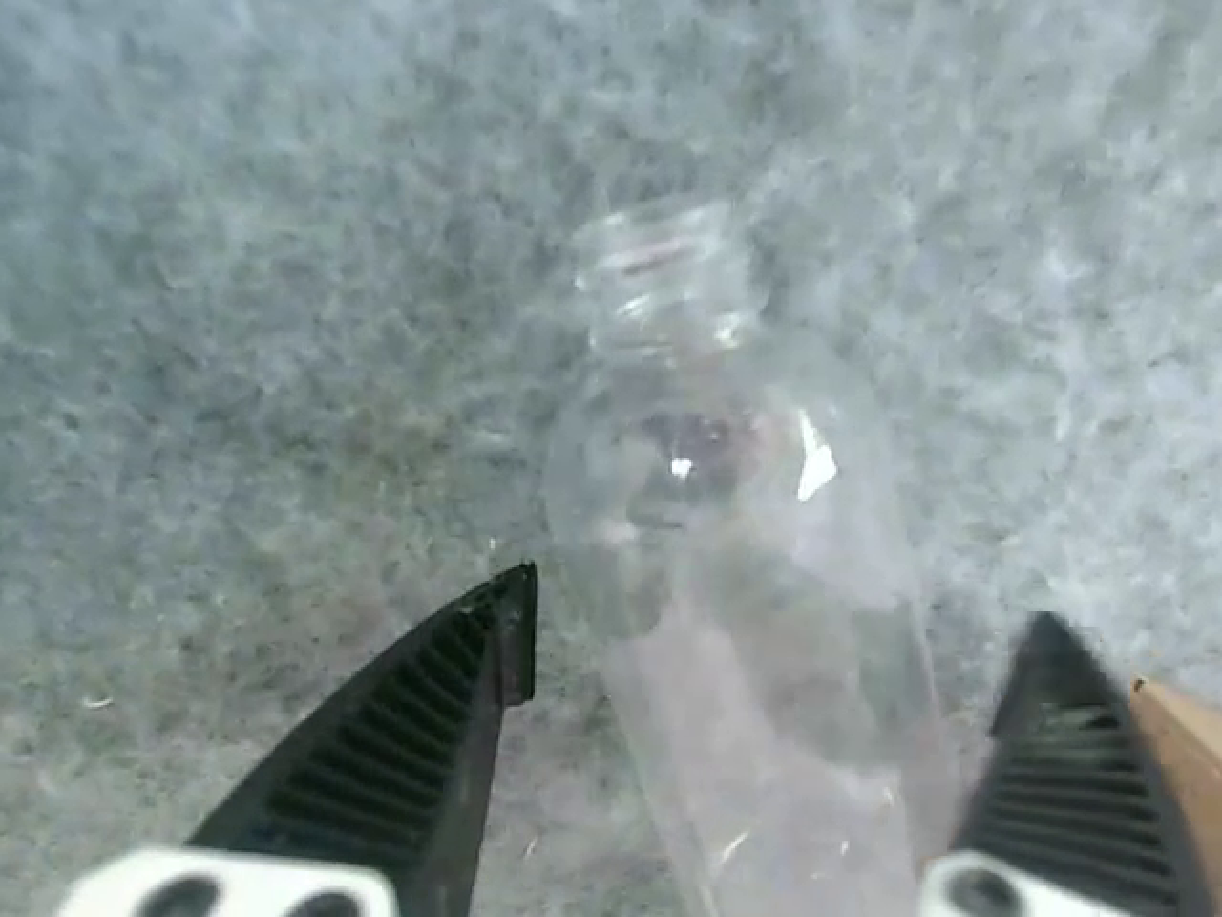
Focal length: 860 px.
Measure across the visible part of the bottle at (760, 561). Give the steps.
Actual span ≈ 5.6 cm
Edges: (573, 603), (901, 530)
Span in pixels = √((901 − 573)² + (603 − 530)²) = 336 px
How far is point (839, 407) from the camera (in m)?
0.135
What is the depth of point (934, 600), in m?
0.150
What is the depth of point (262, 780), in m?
0.089
